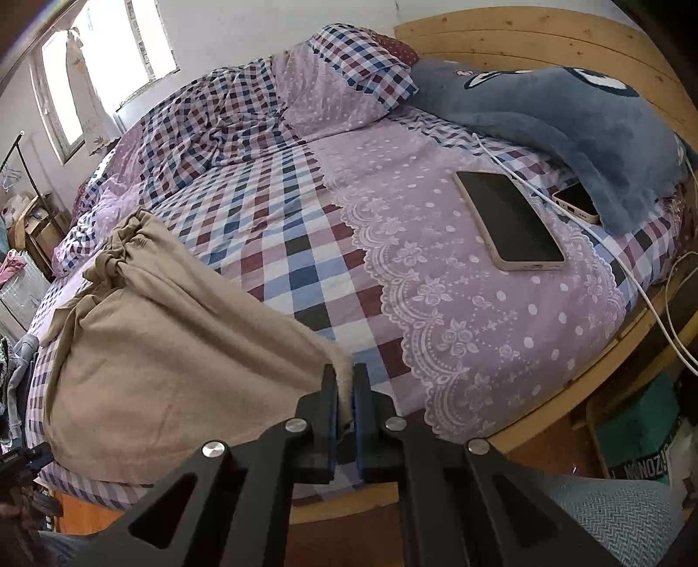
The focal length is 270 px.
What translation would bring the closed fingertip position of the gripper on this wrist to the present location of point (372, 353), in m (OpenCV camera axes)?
(0.017, -0.004, 0.045)

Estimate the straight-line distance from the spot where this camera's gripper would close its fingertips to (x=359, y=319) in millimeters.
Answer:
66

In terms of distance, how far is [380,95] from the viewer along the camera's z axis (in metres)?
0.550

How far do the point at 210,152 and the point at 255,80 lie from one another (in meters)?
0.361

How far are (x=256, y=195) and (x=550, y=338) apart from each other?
44.9cm

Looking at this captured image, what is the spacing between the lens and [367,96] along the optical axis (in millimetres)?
550

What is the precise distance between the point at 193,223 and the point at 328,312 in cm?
35.7

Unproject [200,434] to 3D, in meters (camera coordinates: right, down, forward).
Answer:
(-0.103, 0.094, 0.156)

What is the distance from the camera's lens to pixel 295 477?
0.213 ft

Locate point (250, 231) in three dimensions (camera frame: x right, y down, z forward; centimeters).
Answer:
(-12.4, -9.5, 33.1)

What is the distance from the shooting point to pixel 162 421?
0.160m

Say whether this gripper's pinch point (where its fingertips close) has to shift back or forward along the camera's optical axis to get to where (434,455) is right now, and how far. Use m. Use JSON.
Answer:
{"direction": "back", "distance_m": 0.066}

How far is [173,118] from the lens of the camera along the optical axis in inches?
24.91

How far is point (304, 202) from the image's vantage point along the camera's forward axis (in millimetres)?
336

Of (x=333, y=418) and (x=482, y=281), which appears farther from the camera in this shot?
(x=482, y=281)

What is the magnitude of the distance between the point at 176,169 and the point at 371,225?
721 millimetres

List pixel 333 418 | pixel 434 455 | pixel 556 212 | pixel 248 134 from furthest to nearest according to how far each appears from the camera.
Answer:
pixel 248 134 → pixel 556 212 → pixel 333 418 → pixel 434 455

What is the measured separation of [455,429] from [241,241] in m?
0.295

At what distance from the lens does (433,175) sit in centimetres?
29.5

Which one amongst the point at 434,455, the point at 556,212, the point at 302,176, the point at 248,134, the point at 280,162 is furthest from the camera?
the point at 248,134

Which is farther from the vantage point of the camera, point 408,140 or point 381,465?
point 408,140

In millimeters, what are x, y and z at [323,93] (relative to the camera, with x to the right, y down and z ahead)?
(-59, -604, 596)

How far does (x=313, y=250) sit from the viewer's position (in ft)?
0.816

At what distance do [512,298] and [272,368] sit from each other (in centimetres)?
18.4

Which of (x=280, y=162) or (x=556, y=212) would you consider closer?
(x=556, y=212)

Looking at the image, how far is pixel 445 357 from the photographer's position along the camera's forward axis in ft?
0.542

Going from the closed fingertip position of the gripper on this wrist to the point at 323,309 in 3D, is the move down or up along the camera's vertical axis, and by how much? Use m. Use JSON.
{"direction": "up", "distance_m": 0.032}
